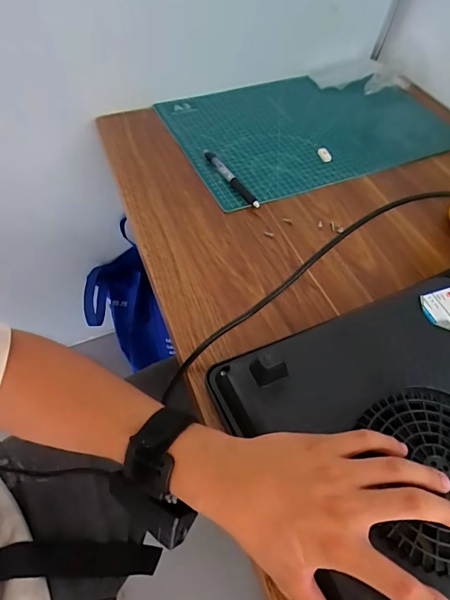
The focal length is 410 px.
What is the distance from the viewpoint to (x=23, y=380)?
1.036 ft

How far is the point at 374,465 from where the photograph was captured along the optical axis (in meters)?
0.27

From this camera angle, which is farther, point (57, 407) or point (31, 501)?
point (31, 501)

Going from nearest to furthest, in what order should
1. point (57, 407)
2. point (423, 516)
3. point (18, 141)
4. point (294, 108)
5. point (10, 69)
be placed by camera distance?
point (423, 516) < point (57, 407) < point (10, 69) < point (294, 108) < point (18, 141)

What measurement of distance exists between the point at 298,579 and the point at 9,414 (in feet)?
0.80

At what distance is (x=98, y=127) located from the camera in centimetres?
66.8

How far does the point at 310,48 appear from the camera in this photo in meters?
0.73

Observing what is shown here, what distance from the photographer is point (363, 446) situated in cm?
28.6

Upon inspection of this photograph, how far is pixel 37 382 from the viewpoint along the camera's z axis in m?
0.32

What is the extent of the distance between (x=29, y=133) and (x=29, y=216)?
21.0 centimetres

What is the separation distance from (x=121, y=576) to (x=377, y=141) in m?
0.72

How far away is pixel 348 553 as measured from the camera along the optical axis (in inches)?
9.96

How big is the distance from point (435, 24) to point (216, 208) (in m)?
0.61

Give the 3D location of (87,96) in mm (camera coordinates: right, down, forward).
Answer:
(-227, -335, 669)

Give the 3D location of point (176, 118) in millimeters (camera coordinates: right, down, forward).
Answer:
(-84, -312, 698)

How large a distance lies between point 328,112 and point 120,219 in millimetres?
462

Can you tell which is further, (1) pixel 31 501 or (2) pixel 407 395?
(1) pixel 31 501

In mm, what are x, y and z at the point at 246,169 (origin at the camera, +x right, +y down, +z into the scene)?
(32, -195, 604)

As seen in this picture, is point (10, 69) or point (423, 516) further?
point (10, 69)

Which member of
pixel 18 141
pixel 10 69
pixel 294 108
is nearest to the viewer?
pixel 10 69

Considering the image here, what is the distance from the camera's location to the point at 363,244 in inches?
19.96

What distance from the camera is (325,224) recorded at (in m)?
0.52

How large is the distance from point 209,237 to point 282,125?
11.08 inches
